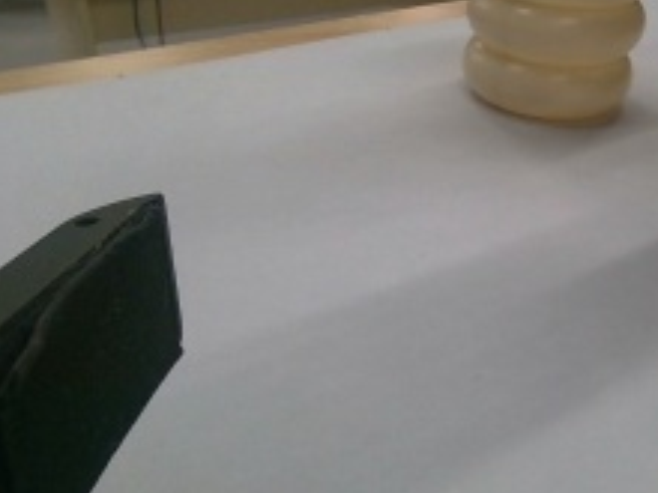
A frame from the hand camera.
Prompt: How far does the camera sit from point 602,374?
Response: around 0.205 meters

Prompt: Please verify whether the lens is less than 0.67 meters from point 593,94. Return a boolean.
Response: true

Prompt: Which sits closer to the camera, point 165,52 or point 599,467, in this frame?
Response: point 599,467

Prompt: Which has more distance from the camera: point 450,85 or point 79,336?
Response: point 450,85

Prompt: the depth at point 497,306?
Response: around 0.235 meters

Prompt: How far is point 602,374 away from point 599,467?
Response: around 0.037 meters

